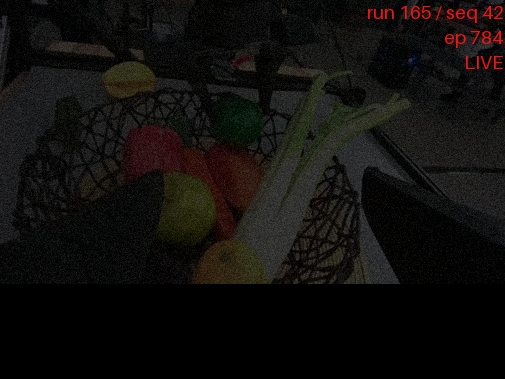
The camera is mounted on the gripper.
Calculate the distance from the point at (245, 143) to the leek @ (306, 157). ~7.4 cm
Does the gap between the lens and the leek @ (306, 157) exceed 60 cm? no
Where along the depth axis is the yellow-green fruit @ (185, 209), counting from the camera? ~26.8 cm
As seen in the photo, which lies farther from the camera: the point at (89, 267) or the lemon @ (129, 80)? the lemon @ (129, 80)
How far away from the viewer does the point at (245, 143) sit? ~34.3 cm
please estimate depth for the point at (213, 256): ~20.9 cm
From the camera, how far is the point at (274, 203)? ~29.1 cm
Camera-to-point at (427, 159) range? ~229.0 cm
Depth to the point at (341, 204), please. ~29.8 cm
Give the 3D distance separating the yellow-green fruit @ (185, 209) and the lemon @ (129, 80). ~34.4 cm
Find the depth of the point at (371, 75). ~358.4 cm
